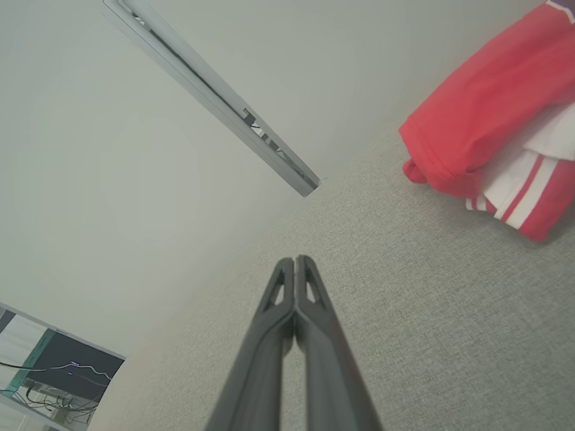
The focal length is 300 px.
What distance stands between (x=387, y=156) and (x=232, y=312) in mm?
296

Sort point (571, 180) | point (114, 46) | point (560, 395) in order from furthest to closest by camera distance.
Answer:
point (114, 46)
point (571, 180)
point (560, 395)

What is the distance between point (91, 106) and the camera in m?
0.702

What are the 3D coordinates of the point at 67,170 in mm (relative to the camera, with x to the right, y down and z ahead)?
(-570, -117, 771)

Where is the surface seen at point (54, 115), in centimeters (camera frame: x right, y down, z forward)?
(-55.0, -23.7, 70.8)

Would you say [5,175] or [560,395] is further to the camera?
[5,175]

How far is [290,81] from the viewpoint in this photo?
690 mm

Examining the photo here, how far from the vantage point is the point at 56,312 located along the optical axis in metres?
1.000

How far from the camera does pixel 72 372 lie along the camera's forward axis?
157.1cm

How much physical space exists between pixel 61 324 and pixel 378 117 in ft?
4.099

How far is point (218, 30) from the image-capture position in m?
0.643

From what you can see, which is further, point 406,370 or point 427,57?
point 427,57

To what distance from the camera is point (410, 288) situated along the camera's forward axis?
0.224 m

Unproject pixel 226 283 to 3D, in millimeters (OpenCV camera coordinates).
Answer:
(-105, 115, 492)

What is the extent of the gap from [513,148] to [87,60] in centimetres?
80.3

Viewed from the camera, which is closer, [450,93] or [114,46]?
[450,93]

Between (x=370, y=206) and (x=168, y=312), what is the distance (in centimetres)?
93.0

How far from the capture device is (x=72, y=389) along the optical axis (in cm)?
154.6

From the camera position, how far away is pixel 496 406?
14.5 centimetres

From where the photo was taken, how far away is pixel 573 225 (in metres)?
0.173

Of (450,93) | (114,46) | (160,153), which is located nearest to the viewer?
(450,93)

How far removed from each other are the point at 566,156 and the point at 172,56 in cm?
72.3

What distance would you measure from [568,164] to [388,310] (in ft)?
0.475
